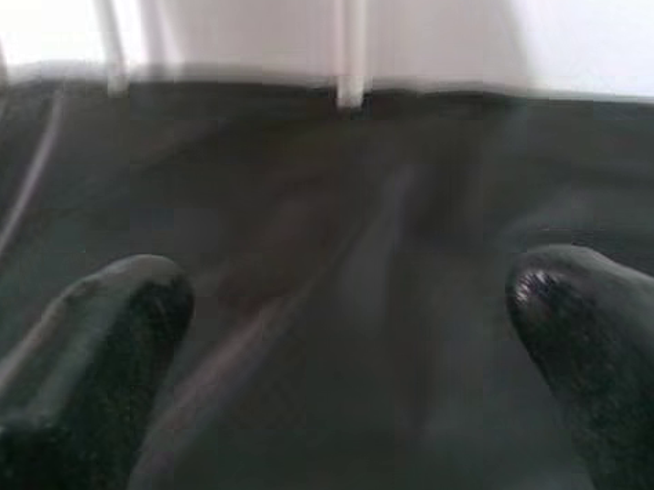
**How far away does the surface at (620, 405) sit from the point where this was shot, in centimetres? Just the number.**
7.3

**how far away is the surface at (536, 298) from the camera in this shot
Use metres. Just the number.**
0.094

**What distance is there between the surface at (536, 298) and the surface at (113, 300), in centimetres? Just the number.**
6.6

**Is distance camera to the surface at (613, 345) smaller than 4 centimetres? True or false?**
false

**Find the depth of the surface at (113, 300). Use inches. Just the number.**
3.0

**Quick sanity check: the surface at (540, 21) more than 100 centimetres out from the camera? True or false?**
false

